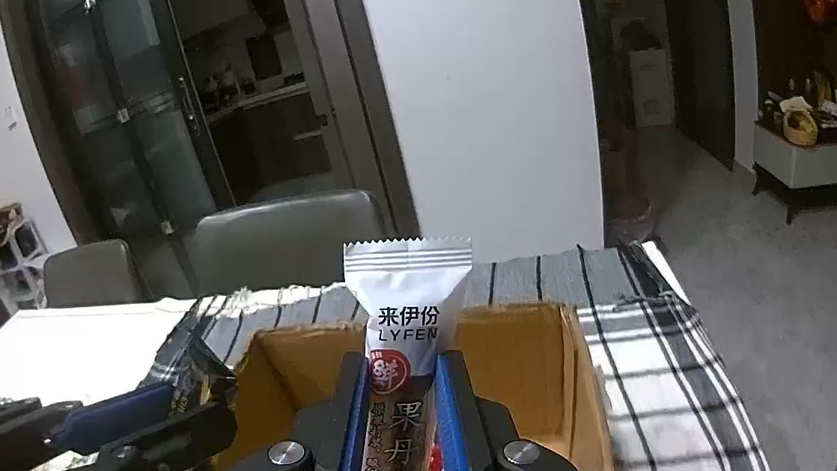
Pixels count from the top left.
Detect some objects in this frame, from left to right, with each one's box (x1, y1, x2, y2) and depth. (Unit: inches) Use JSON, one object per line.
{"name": "gray chair", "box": [43, 239, 147, 308], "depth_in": 32.2}
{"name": "gray chair", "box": [193, 190, 386, 295], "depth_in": 28.6}

